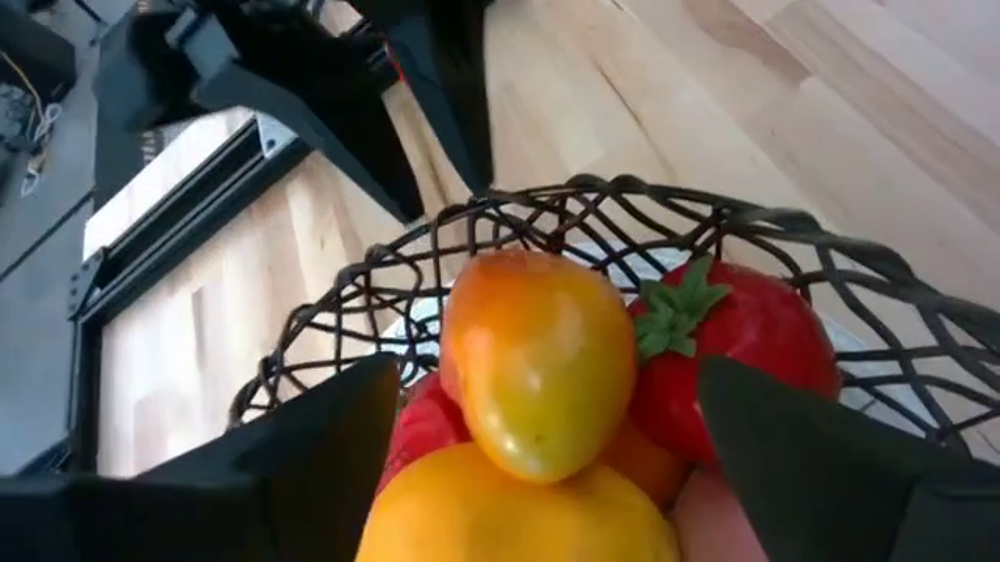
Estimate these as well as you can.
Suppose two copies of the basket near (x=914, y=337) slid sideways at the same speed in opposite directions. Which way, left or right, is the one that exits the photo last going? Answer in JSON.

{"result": "left"}

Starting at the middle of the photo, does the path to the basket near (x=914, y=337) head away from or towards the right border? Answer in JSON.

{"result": "towards"}

